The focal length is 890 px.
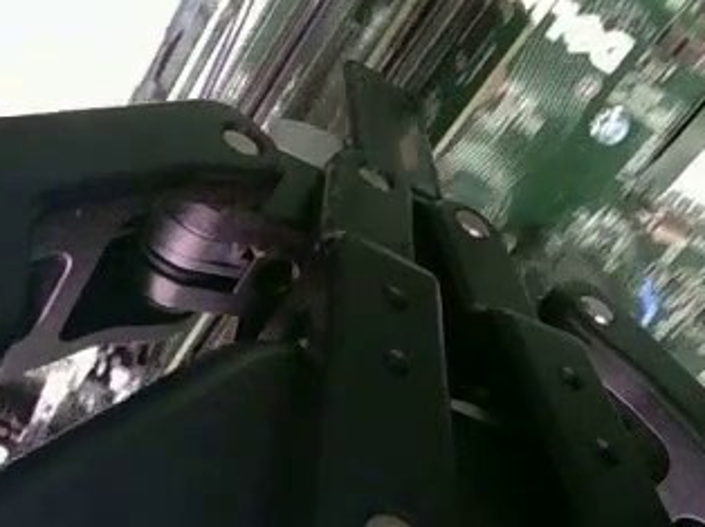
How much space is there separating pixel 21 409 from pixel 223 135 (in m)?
0.17

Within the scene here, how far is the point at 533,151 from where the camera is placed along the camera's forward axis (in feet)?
0.69

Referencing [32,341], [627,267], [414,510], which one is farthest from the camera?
[627,267]

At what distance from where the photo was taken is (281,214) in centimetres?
12.0

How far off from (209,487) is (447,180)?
152 millimetres

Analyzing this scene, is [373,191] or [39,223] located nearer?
[39,223]

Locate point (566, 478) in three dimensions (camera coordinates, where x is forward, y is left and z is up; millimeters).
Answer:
(85, -20, -20)

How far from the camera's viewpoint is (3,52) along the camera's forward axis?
18.8cm

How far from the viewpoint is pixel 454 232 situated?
0.439 feet

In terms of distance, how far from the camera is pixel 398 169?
145mm

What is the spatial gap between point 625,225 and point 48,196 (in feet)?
0.55

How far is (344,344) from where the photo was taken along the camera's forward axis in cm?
8.7

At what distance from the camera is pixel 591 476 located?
3.42 inches

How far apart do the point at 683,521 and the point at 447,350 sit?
34mm

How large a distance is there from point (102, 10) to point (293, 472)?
136 millimetres

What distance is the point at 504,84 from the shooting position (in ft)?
0.66

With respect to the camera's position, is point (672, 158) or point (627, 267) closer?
point (672, 158)

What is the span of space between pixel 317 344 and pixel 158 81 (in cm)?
12.2

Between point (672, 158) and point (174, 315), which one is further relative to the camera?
point (672, 158)

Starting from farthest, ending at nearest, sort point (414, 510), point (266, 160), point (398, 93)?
point (398, 93), point (266, 160), point (414, 510)

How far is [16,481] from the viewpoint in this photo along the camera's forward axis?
66 millimetres

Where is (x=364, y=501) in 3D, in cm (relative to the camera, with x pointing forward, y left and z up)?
(7.0, -0.1, -1.8)

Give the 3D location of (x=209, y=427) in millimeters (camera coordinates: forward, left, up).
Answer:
(78, 12, -14)
